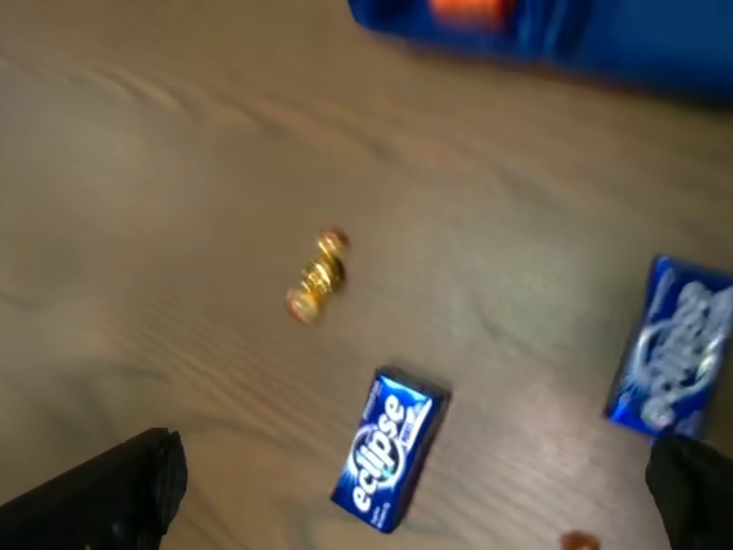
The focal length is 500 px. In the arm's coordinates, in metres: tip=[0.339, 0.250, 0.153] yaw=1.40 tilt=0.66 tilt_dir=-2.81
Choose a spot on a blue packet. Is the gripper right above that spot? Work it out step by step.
Blue packet: at (387, 448)
Where the gripper would land: (539, 365)
Error right in the picture ~ -0.071 m
Error up in the picture ~ -0.044 m
Picture right, in the arm's axes = (cos(yaw), sin(yaw)) = (cos(1.40), sin(1.40)) = (0.170, 0.985)
Picture up, in the arm's axes = (-sin(yaw), cos(yaw)) = (-0.985, 0.170)
Move = error right * picture right + error up * picture up = -0.071 * (0.170, 0.985) + (-0.044) * (-0.985, 0.170) = (0.031, -0.077) m
Target = tip + move = (0.339, 0.250) + (0.031, -0.077) = (0.370, 0.173) m
Distance to move = sqrt(0.031**2 + (-0.077)**2) = 0.083 m
Lined up (within 0.02 m)? 0.083 >= 0.02, so no
